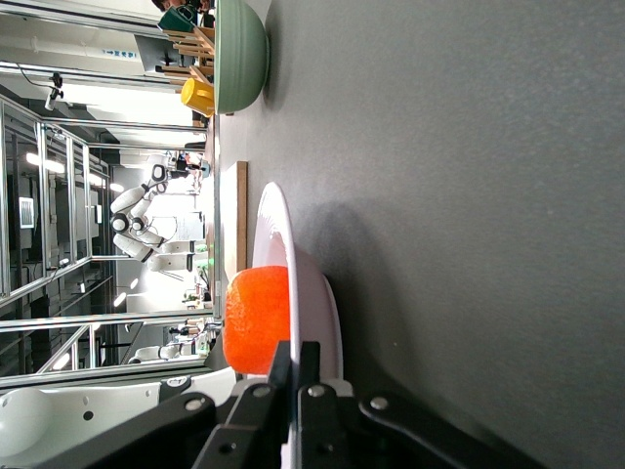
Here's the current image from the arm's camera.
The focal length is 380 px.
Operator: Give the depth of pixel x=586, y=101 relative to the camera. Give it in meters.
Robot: 0.078
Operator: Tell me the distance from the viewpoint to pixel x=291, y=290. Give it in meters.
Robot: 0.155
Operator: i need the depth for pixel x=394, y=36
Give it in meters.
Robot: 0.156
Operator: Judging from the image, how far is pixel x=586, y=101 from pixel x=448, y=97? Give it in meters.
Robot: 0.048
